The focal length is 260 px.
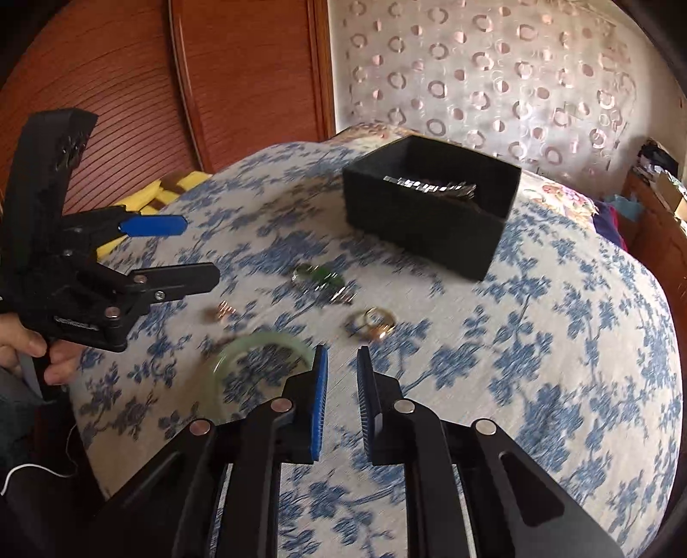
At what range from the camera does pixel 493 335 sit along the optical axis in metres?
0.15

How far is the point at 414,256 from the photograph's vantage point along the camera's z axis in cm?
20.2

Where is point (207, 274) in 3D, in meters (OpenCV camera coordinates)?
(-0.076, -0.009, 0.135)

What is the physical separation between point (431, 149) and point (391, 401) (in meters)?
0.26

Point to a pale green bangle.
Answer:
(258, 344)

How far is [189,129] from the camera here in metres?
0.67

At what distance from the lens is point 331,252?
0.21 meters

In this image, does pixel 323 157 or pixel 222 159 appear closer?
pixel 323 157

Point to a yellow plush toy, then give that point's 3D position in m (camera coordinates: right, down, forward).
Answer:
(177, 187), at (-0.406, -0.251, 0.526)

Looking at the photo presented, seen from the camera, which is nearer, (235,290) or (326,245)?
(235,290)

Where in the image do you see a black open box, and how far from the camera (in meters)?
[421, 241], 0.189 meters

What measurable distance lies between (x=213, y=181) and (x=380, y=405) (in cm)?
39.0

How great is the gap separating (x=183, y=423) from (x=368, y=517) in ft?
0.38

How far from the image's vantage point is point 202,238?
0.24 metres

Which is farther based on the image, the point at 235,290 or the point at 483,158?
the point at 483,158

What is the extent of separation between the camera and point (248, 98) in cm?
77.6

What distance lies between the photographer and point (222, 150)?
2.647 ft

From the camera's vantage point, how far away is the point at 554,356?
0.13 metres

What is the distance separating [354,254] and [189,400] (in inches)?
6.30

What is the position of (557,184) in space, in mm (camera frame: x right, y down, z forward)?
(1060, -516, 899)
